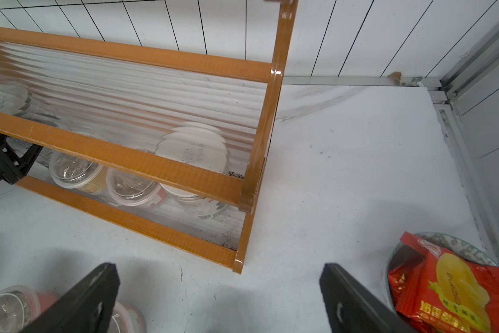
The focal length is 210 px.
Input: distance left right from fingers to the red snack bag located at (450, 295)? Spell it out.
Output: two hundred ten millimetres to the right
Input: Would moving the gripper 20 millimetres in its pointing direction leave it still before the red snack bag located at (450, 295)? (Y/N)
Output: Y
